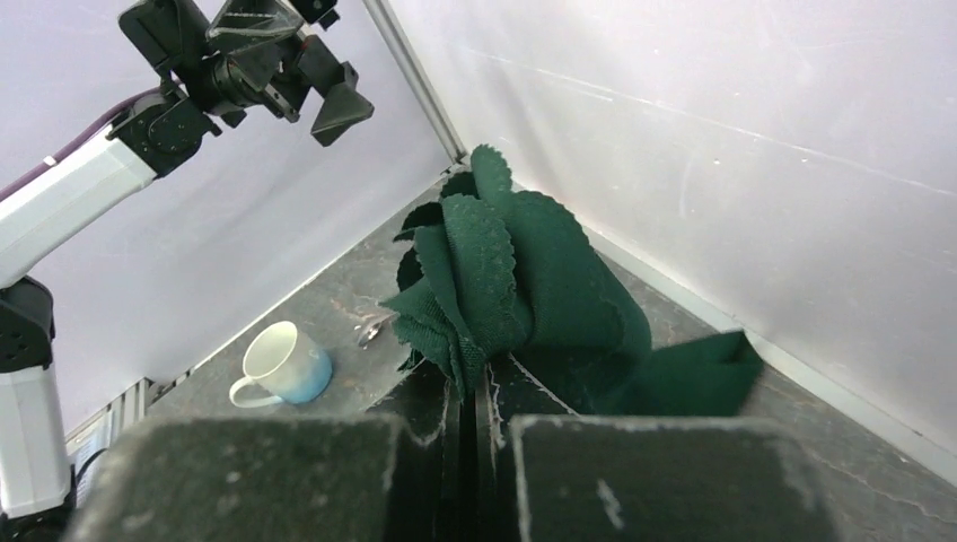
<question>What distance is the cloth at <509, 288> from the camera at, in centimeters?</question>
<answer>11.9 centimeters</answer>
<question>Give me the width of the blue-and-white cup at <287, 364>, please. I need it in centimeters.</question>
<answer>13.2 centimeters</answer>
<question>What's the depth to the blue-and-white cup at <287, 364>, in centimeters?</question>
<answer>63.0 centimeters</answer>
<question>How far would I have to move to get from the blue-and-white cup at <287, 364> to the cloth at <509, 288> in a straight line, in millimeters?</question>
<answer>582 millimeters</answer>
